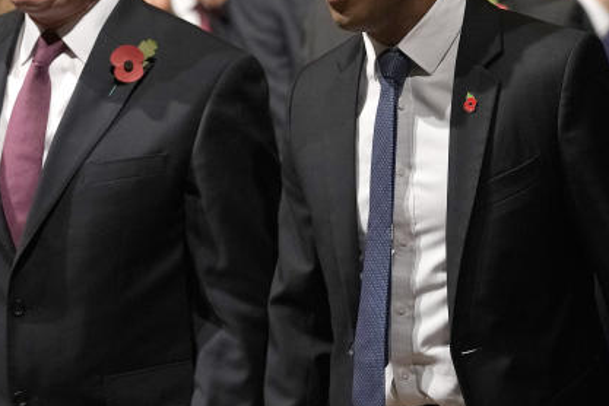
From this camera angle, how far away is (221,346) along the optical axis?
2.80m

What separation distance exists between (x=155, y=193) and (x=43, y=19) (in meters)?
0.30

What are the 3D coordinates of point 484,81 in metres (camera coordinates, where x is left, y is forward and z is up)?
(-0.23, 2.62, 0.15)

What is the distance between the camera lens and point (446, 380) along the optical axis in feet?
8.58

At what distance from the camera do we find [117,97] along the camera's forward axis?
2.86 m

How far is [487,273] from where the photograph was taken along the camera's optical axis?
8.48 feet

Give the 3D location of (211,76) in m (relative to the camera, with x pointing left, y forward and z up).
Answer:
(0.13, 2.88, 0.18)

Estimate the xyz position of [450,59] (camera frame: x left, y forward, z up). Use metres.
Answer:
(-0.19, 2.67, 0.19)

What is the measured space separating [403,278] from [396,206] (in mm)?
92

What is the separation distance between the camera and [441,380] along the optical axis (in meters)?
2.62

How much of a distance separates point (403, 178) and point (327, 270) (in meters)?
0.16

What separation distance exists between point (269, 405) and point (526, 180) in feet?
1.52

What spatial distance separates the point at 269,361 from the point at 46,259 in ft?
1.10

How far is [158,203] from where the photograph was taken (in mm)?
2829

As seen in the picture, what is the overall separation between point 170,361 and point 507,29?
2.15 feet

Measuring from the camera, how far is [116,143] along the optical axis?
2.83 metres

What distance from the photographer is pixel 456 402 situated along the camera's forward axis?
8.57 feet

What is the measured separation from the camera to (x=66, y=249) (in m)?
2.80
